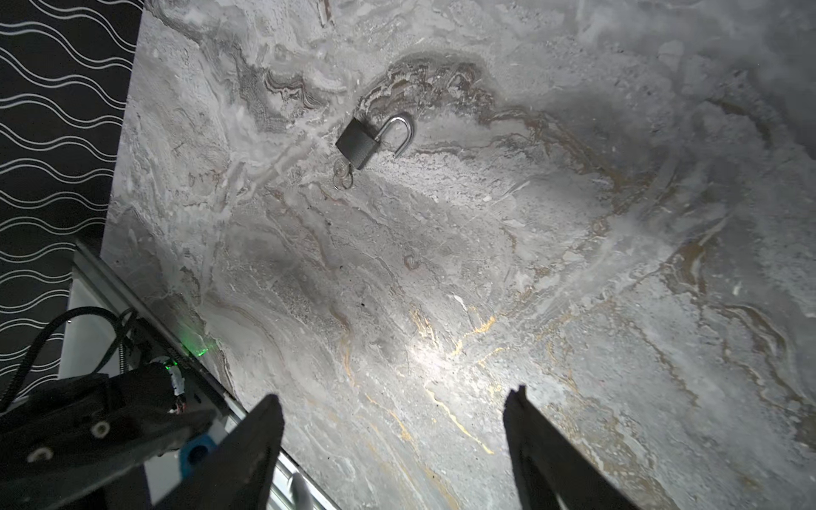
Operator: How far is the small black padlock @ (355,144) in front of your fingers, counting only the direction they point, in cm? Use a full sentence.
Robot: For the fingertips to be even with the small black padlock @ (355,144), the arm must advance 19.7 cm.
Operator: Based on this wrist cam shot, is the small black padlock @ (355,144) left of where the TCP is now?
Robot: Yes.
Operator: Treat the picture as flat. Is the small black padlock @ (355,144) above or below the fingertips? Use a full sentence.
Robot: The small black padlock @ (355,144) appears above the fingertips in the picture.
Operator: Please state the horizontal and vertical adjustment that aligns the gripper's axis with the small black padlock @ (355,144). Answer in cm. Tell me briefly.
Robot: It's 3.0 cm to the left and 5.2 cm up.
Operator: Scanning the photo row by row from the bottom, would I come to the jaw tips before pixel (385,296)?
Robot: Yes.
